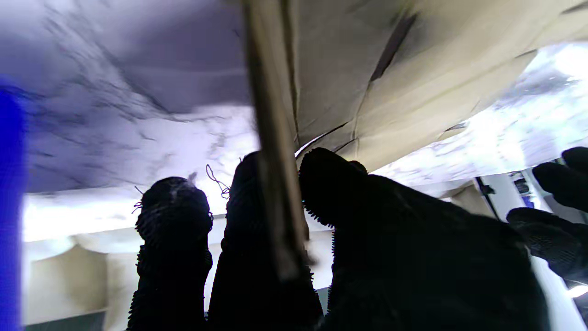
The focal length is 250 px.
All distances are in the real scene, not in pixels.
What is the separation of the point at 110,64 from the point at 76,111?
0.038 metres

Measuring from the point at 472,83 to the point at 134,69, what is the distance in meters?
0.182

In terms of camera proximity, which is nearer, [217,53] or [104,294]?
[217,53]

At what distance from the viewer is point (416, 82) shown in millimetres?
130

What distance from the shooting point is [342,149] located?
0.566ft

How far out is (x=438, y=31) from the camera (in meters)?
0.103

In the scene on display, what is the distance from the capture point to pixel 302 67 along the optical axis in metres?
0.103

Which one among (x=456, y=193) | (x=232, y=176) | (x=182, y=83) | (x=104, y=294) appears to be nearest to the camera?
(x=182, y=83)

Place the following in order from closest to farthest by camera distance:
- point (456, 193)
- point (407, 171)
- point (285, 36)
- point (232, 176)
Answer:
point (285, 36), point (232, 176), point (407, 171), point (456, 193)

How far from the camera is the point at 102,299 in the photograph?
48.5 cm

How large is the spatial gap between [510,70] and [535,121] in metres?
0.204

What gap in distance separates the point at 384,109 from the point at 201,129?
0.110 metres

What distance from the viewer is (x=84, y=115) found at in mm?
121

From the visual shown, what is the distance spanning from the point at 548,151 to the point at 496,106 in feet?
1.402

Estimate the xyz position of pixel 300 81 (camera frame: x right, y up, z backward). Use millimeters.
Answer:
(5, 37, -108)

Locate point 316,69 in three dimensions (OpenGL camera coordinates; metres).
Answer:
(0.012, 0.041, -0.105)

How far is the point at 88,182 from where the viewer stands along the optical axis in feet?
0.615

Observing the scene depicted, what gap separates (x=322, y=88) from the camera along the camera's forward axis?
11.5cm

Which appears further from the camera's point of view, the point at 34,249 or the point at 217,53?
the point at 34,249

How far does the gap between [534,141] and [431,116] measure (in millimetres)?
351

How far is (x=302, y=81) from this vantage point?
0.108 meters

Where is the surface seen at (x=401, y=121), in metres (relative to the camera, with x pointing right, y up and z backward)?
(0.075, 0.031, -0.165)

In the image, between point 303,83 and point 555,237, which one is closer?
point 303,83
